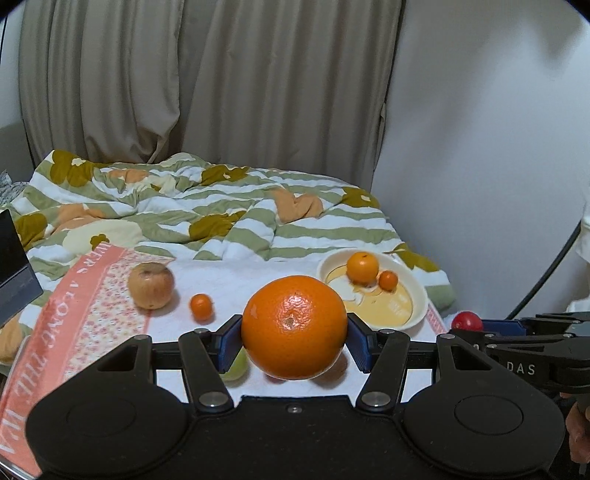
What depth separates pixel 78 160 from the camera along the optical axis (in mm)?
863

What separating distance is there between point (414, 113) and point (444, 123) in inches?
8.93

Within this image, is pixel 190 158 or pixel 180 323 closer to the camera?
pixel 180 323

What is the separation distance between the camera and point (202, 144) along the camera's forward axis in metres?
1.365

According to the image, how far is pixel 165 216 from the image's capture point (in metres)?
0.874

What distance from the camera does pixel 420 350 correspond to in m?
0.095

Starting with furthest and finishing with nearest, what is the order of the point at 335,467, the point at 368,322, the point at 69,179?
the point at 69,179, the point at 368,322, the point at 335,467

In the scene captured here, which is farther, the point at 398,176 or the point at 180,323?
the point at 398,176

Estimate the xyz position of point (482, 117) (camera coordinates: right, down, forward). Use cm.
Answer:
(65.2, -48.7, 70.5)

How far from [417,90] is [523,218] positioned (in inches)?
31.13

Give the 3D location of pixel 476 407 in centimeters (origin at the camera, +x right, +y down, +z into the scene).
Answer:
(4.5, 3.7, 4.9)

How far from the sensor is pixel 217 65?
1.093 m

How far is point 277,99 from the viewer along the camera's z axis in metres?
1.272

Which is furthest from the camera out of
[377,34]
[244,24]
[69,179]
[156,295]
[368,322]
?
[377,34]

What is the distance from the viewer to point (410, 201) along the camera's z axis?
3.871 feet

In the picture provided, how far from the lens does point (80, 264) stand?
15.40 inches

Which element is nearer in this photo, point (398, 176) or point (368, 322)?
point (368, 322)

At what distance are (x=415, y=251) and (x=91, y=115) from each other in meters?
1.748

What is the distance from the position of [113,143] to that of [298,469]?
5.189 feet

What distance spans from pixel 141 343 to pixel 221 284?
1.153ft

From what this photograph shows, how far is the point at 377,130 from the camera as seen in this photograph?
134.6 cm

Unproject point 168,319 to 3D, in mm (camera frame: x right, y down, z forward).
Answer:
(-182, 89, 359)

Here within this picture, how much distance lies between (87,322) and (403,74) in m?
1.548
